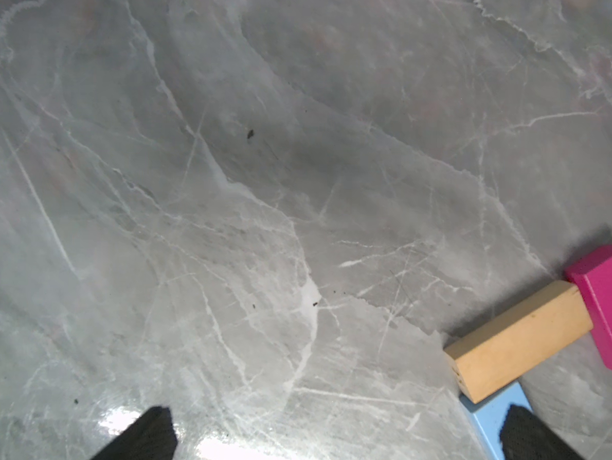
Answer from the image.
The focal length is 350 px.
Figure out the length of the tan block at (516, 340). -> Roughly 0.08 m.
